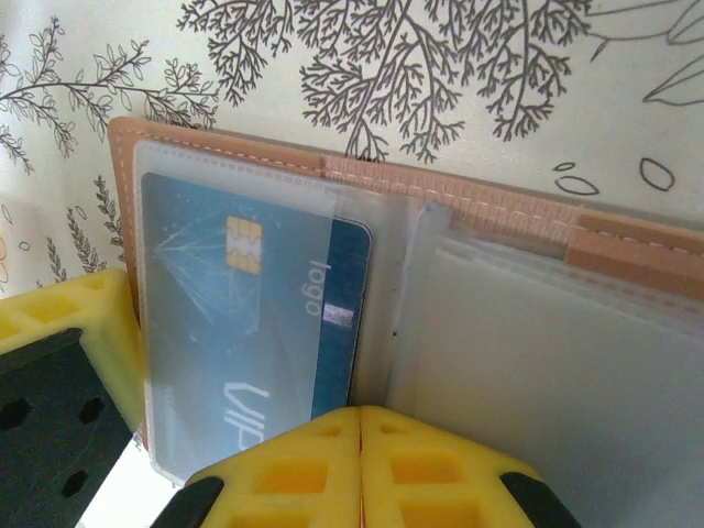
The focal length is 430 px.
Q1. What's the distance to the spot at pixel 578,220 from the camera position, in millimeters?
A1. About 66 mm from the camera.

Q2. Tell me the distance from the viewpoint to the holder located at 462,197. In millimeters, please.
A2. Somewhere near 73 mm.

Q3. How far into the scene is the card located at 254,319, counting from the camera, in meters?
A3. 0.093 m or so.

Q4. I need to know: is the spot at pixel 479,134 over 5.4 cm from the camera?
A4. Yes.

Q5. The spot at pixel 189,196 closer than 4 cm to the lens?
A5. No.

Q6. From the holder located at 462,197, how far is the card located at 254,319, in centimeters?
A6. They're about 5.0 cm apart.

